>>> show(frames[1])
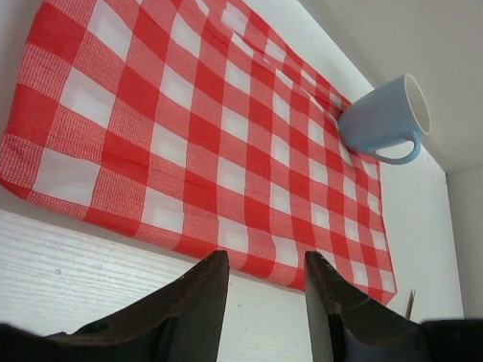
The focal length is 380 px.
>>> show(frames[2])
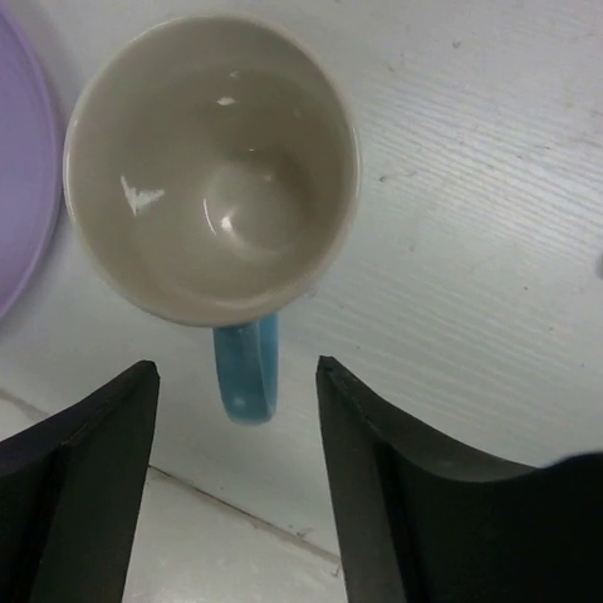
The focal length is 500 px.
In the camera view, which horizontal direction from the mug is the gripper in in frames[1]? left
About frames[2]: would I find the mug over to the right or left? left
